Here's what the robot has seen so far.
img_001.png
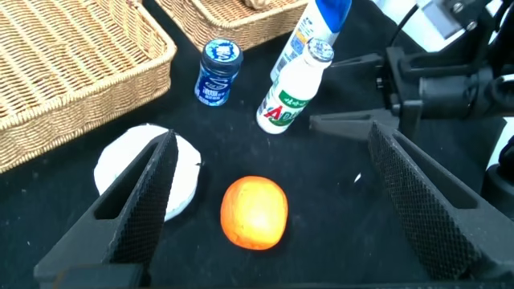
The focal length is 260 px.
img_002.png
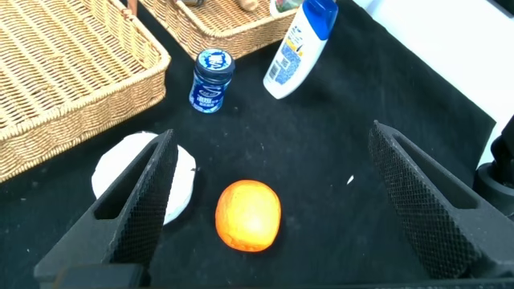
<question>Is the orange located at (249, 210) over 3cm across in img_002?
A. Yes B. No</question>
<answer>A. Yes</answer>
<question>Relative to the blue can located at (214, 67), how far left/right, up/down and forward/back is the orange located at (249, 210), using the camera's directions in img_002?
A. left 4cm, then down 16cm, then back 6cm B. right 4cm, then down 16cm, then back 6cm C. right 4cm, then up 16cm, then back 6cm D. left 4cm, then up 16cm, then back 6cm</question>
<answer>B. right 4cm, then down 16cm, then back 6cm</answer>
